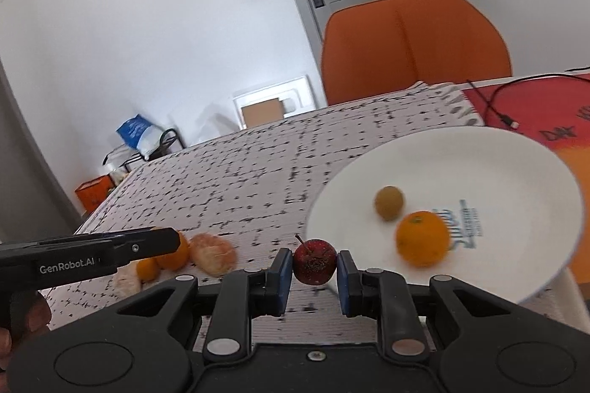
Is the small brown-yellow fruit at column 388, row 202 slimmer than 12mm? Answer: no
in terms of distance from the camera, is the small brown-yellow fruit at column 388, row 202 farther or closer than the small red fruit at column 315, row 255? Answer: farther
